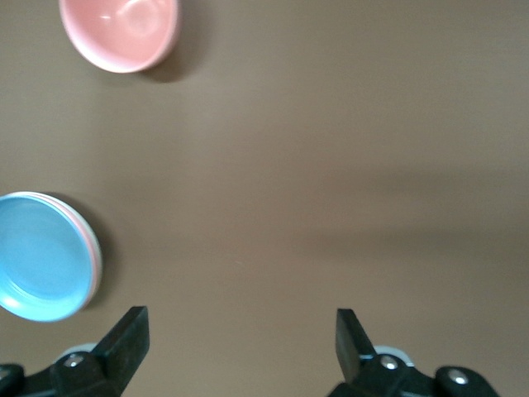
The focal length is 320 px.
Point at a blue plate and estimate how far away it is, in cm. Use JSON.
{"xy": [39, 255], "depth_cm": 49.5}
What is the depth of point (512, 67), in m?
0.358
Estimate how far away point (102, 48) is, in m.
0.395
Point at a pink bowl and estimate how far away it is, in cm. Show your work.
Location: (120, 31)
Edge pixels: (69, 36), (177, 36)
Size in pixels = 177 - 69 = 108 px
Actual size: about 12.9 cm
Distance = focal length * actual size / size in pixels = 320 * 12.9 / 108 = 38.2 cm
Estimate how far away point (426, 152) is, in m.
0.392
